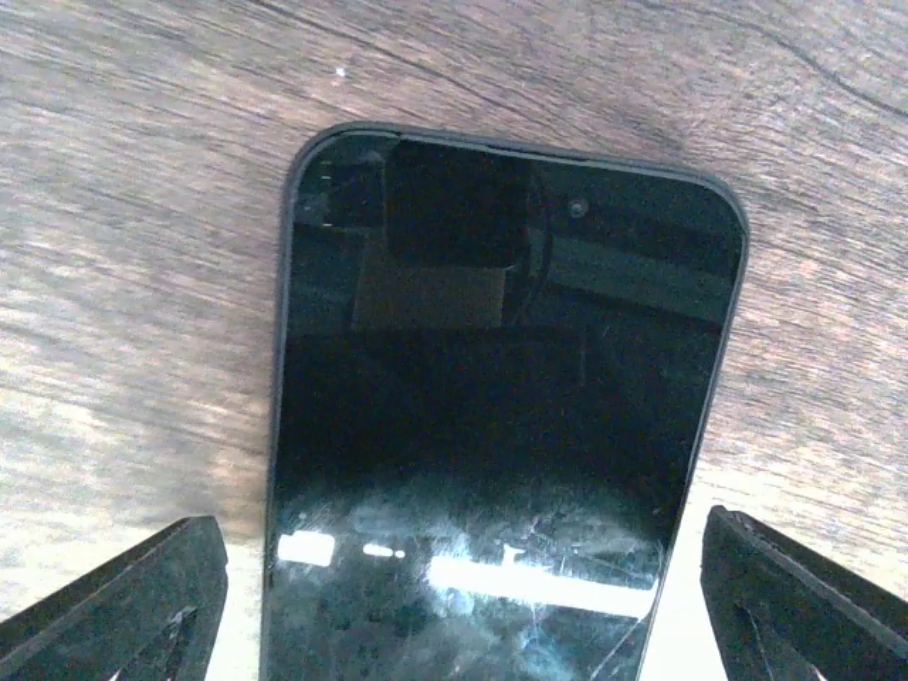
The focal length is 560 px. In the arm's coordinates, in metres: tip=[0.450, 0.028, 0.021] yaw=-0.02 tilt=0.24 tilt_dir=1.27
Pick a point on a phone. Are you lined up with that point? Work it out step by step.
Phone: at (505, 311)
Spot straight below the gripper: (461, 536)
Error right in the picture ≈ 0.007 m
Error up in the picture ≈ 0.040 m
Picture right, in the arm's axes = (cos(yaw), sin(yaw)) = (cos(-0.02), sin(-0.02)) = (1.000, -0.020)
Picture up, in the arm's axes = (-sin(yaw), cos(yaw)) = (0.020, 1.000)
Move = error right × picture right + error up × picture up = 0.007 × (1.000, -0.020) + 0.040 × (0.020, 1.000) = (0.008, 0.040) m
New position = tip + move = (0.450, 0.028) + (0.008, 0.040) = (0.458, 0.068) m
Length of the move = √(0.008² + 0.040²) = 0.041 m
Lined up (within 0.02 m)? 0.041 ≥ 0.02, so no
